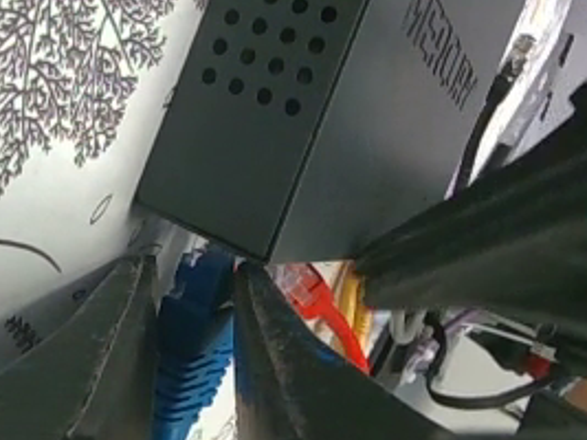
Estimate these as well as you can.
Question: How far back from the lens is the spot at pixel (486, 232)? Answer in inches.
Answer: 6.9

Question: How far into the scene is the spot at pixel (574, 201), counting from the camera? Answer in inches.
Answer: 6.8

Question: If you measured from the camera, how much farther would the spot at pixel (209, 196) be than the spot at pixel (275, 355)? Answer in inches.
Answer: 1.4

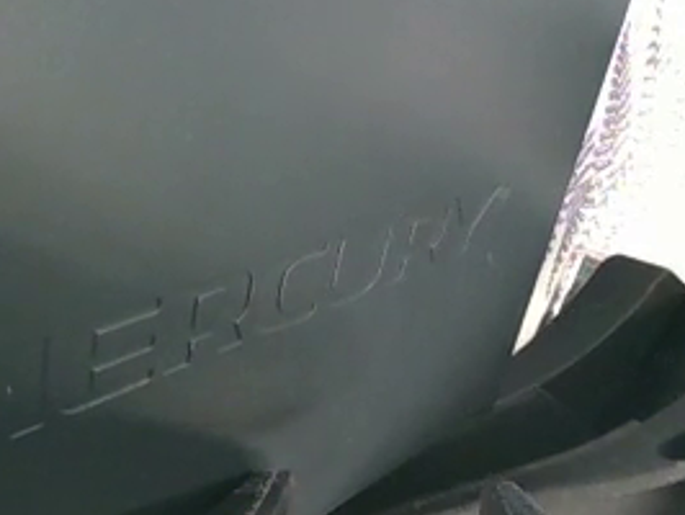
Question: How far back from the lens is the spot at pixel (508, 503)? Answer in inches.
Answer: 4.9

Question: How far into the scene is the spot at pixel (539, 485), counting from the camera? Answer in inches.
Answer: 6.9

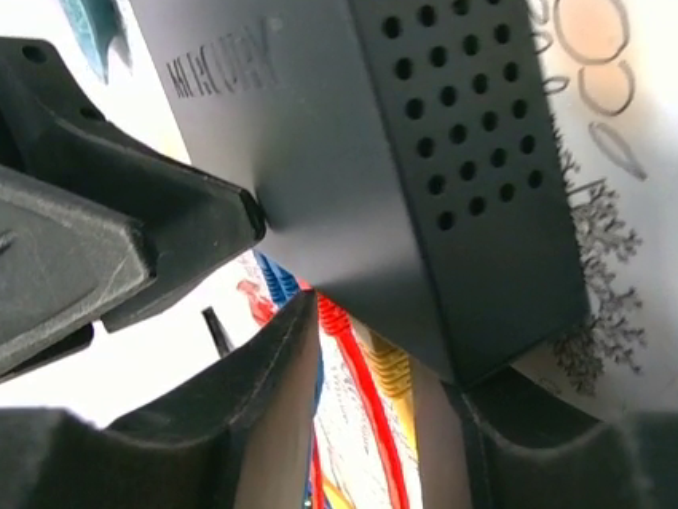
Question: How far back from the lens is the spot at pixel (594, 71)? Answer in inches.
Answer: 2.9

Question: How far into the scene is the spot at pixel (436, 404), counting from the camera? Answer in inches.
Answer: 3.6

